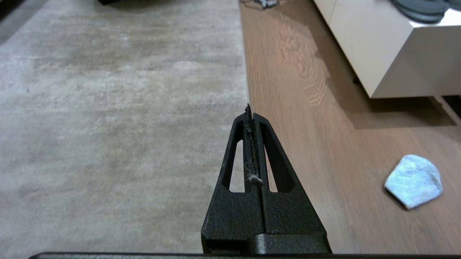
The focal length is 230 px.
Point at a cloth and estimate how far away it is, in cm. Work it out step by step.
Pixel: (414, 181)
Edge pixels: (398, 200), (432, 163)
Apparent span = √((432 − 398)² + (200 − 163)²) = 50 px
Real span ≈ 17.0 cm
Distance = focal length × real span ÷ apparent span = 230 × 17.0 ÷ 50 = 78.2 cm
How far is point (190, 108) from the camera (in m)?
1.02
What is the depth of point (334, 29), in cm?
116.8
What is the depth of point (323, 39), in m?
1.36
